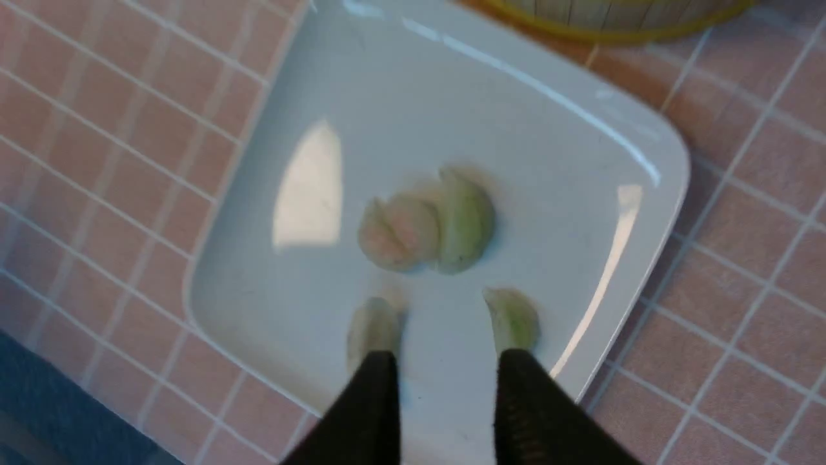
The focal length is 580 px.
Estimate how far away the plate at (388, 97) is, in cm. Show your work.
Actual size ≈ 24.8 cm
Edges: (250, 139), (618, 331)
Apparent size = √((618 - 250)² + (331 - 139)²) = 415 px
Depth = focal length × actual size / apparent size = 580 × 24.8 / 415 = 34.7 cm
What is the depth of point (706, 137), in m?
0.335
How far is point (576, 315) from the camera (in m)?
0.343
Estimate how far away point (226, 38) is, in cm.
36.6
